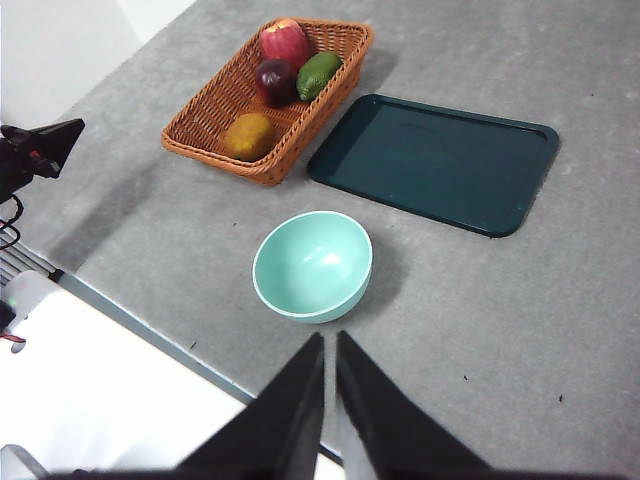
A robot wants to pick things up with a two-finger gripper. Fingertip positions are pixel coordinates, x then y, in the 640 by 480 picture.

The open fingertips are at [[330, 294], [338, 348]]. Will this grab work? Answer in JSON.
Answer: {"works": true}

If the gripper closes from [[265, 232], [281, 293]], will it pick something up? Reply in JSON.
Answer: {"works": false, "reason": "slips"}

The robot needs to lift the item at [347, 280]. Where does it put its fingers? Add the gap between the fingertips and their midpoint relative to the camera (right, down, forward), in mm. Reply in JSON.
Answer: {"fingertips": [[250, 290], [306, 280]], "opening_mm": 61, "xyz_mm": [-52, 49, 467]}

